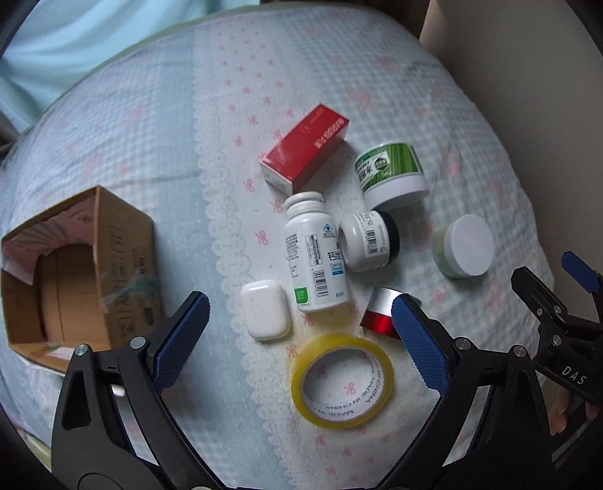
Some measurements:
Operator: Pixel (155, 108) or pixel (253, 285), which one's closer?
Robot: pixel (253, 285)
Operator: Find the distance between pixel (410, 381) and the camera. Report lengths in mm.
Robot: approximately 198 mm
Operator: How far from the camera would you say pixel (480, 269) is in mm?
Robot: approximately 194 mm
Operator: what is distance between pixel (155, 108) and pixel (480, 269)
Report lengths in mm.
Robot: approximately 490 mm
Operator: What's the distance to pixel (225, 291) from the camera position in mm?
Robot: approximately 227 mm
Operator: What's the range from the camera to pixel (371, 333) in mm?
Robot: approximately 218 mm
